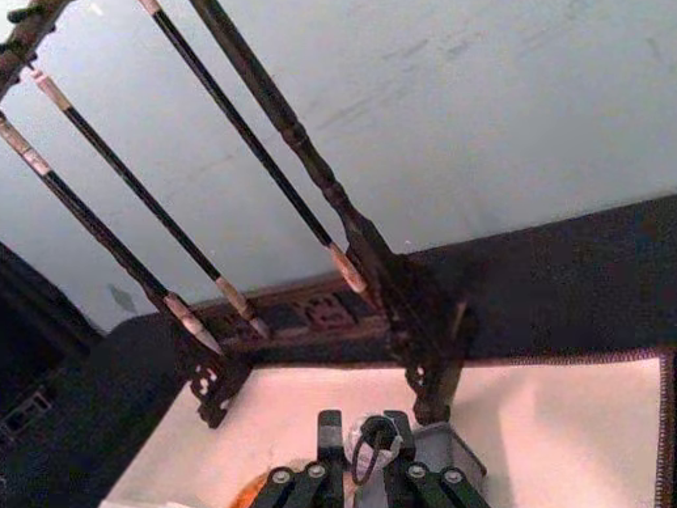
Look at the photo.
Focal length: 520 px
The point at (396, 159) — depth? Say it as you would aloud.
four hundred sixty-eight millimetres
What depth does the camera see the point at (194, 468) at? Say it as you would aloud.
four hundred sixty-seven millimetres
Does the camera see the point at (490, 22) at a greater distance than the point at (402, 210)?
no
From where this photo was taken, how far away is the point at (430, 164)? Say it as you would aloud.
four hundred fifty-five millimetres
